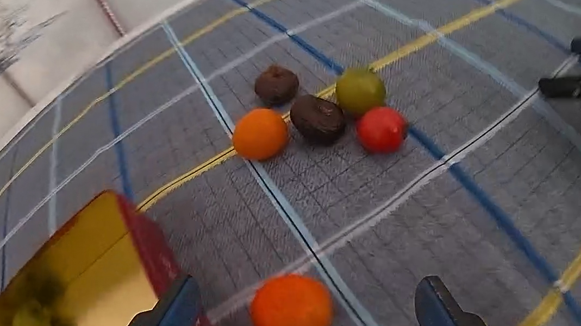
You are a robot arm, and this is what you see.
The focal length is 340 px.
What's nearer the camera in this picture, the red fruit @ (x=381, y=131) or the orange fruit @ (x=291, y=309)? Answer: the orange fruit
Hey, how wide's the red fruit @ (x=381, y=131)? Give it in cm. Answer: 3.2 centimetres
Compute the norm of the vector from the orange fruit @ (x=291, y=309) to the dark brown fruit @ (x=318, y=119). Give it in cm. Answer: 12.4 centimetres
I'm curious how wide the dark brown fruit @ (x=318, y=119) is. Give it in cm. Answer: 3.8 centimetres
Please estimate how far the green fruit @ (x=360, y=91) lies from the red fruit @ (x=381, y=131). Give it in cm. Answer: 3.5 centimetres
